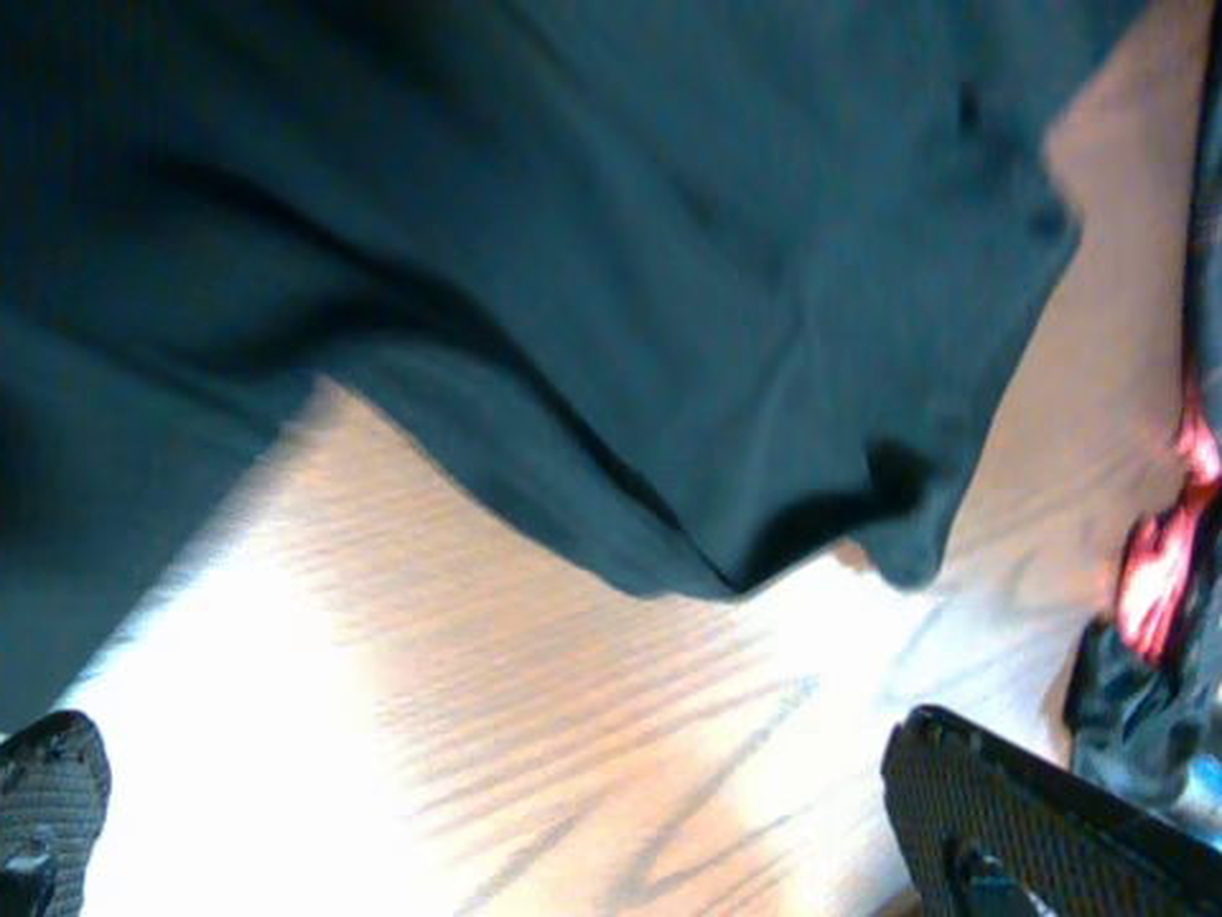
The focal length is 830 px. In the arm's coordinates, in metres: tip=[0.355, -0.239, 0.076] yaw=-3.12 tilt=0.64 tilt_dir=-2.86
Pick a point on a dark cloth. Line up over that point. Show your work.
Dark cloth: pixel (660, 238)
Spot straight below the gripper: (240, 526)
Offset right in the picture ≈ 0.108 m
Offset up in the picture ≈ 0.053 m
Picture right, in the arm's axes = (cos(yaw), sin(yaw)) = (cos(-3.12), sin(-3.12)) = (-1.000, -0.022)
Picture up, in the arm's axes = (-sin(yaw), cos(yaw)) = (0.022, -1.000)
Move = offset right × picture right + offset up × picture up = 0.108 × (-1.000, -0.022) + 0.053 × (0.022, -1.000) = (-0.107, -0.055) m
Target = tip + move = (0.355, -0.239) + (-0.107, -0.055) = (0.248, -0.294) m
Distance to move = √((-0.107)² + (-0.055)²) = 0.120 m
Lined up already (within 0.02 m)? 0.120 ≥ 0.02, so no
